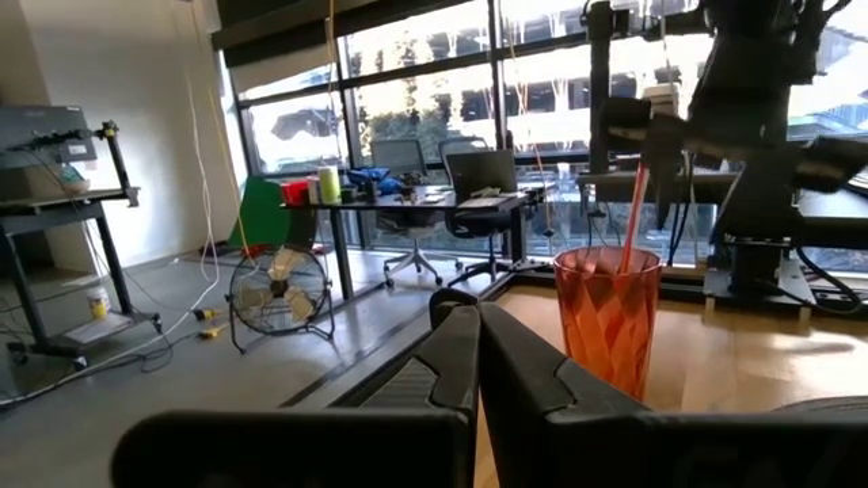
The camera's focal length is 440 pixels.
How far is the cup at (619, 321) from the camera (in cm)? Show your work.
True size: about 8.1 cm
Opposite edges: (560, 314), (653, 326)
Apparent size = sqrt((653 - 560)^2 + (326 - 314)^2) = 94 px
Distance from the camera = focal length * true size / apparent size = 440 * 8.1 / 94 = 37.9 cm
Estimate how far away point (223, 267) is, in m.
5.12
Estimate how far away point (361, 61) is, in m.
4.28
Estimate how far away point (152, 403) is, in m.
2.52
